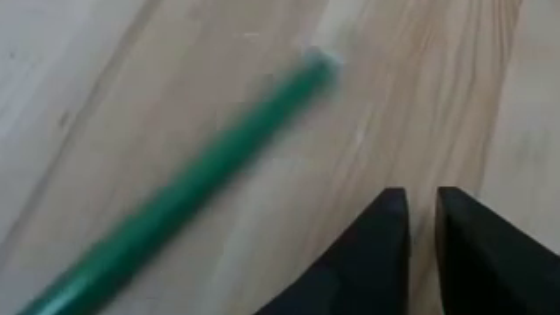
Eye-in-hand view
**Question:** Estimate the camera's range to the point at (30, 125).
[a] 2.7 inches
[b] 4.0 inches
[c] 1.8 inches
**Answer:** [b]

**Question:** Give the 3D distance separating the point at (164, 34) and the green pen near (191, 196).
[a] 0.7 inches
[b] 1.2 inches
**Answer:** [b]

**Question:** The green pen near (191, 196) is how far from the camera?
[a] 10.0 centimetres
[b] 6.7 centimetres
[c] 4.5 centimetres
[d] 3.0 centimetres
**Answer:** [a]

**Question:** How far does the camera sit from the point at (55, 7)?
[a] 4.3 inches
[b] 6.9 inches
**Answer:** [a]

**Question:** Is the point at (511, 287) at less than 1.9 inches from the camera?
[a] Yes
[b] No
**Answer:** [b]

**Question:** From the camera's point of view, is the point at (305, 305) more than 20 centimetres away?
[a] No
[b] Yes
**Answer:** [a]

